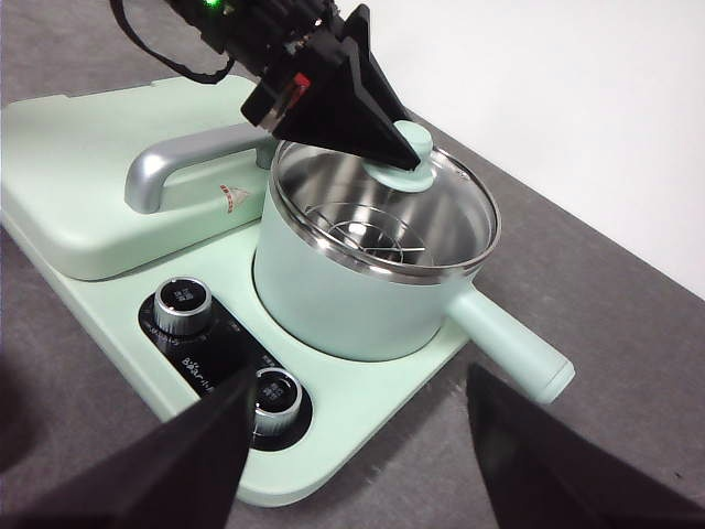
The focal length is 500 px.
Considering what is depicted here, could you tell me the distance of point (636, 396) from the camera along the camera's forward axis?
18.43 inches

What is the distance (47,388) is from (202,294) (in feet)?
0.389

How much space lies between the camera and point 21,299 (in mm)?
360

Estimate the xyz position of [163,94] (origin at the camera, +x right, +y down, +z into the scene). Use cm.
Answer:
(-17.8, -15.1, 44.8)

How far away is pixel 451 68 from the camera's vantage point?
73.1 cm

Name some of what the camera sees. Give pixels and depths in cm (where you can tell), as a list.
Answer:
- pot (353, 299): 29.4 cm
- glass lid (441, 211)

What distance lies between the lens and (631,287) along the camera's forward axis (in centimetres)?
60.0

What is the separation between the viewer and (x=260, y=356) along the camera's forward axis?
0.315 metres

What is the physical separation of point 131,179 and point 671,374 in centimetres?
52.4

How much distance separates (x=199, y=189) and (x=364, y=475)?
231mm

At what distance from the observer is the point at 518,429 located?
0.088 m

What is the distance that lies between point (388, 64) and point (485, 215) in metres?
0.534

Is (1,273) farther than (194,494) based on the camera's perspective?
Yes

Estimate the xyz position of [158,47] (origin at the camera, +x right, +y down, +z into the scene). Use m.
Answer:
(-0.281, -0.298, 0.691)

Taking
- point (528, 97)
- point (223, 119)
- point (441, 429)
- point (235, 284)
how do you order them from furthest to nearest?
point (528, 97)
point (223, 119)
point (441, 429)
point (235, 284)

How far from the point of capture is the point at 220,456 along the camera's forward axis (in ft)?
0.318

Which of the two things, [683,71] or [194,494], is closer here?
[194,494]

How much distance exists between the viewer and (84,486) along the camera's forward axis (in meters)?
0.073
